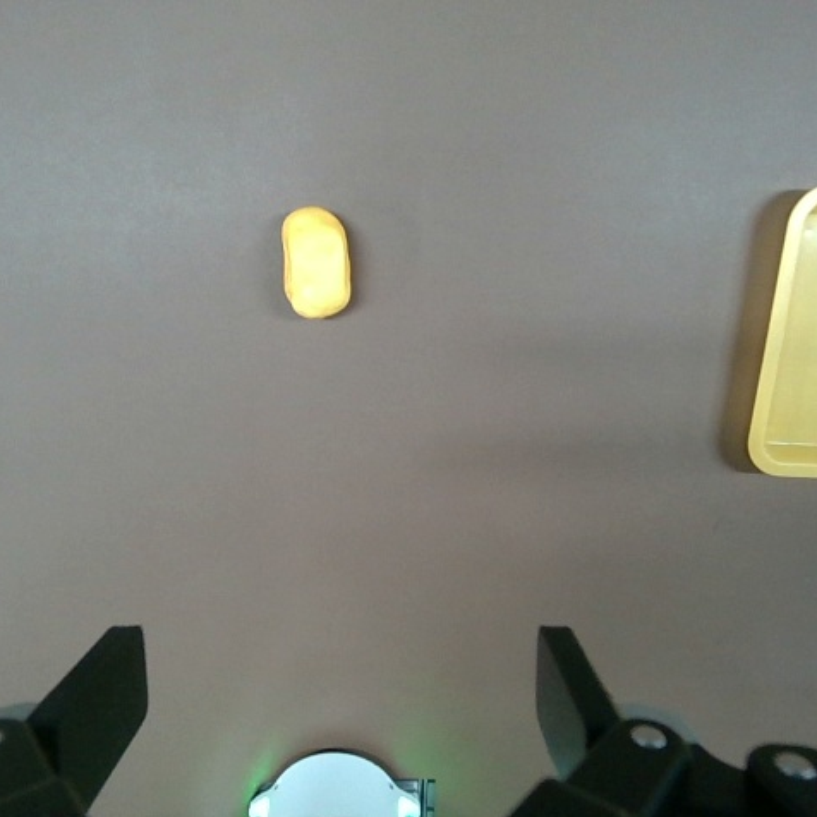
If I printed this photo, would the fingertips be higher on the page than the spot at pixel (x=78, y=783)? Yes.
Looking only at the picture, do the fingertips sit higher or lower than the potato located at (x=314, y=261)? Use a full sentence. In the picture, the fingertips appear lower than the potato located at (x=314, y=261).
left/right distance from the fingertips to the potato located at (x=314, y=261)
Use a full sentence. The lateral shift required before the jaws line up with the potato located at (x=314, y=261) is 1.8 inches to the left.
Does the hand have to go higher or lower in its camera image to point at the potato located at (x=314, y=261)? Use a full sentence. In the camera picture, the vertical way to aim at the potato located at (x=314, y=261) is up.
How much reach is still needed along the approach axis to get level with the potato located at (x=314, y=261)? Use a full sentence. The approach depth from the fingertips to the potato located at (x=314, y=261) is about 15.3 inches.
